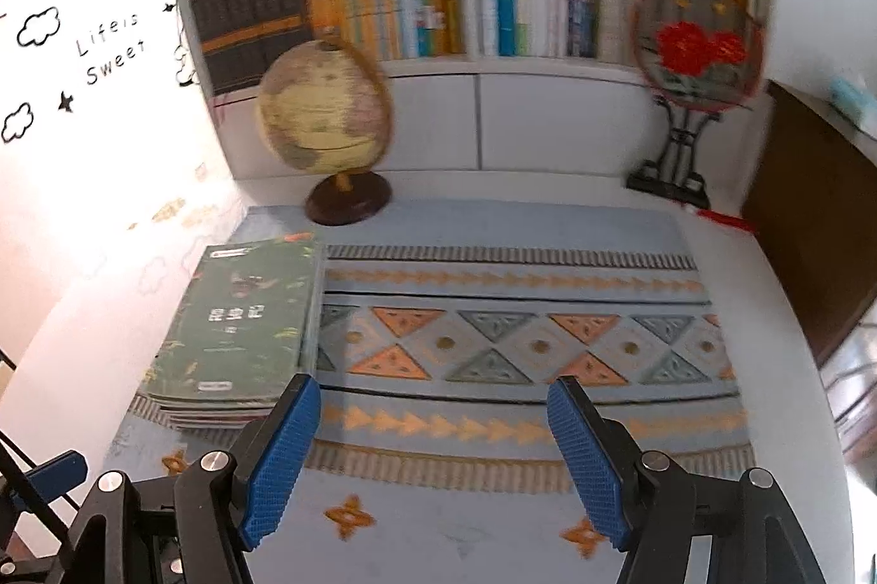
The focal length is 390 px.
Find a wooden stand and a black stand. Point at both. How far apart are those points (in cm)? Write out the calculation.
Wooden stand: pixel (347, 198), depth ≈ 58.2 cm
Black stand: pixel (672, 177), depth ≈ 54.6 cm
Offset in the image plane ≈ 52.8 cm
Depth offset = 58.2 - 54.6 = 3.6 cm
Distance = sqrt(offset in the image plane^2 + depth offset^2) = sqrt(52.8^2 + 3.6^2) = 52.9 cm
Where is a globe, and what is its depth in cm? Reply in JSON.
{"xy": [322, 105], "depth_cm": 41.7}
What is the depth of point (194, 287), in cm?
40.2
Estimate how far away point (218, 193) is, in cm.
69.1
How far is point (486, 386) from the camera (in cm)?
36.2
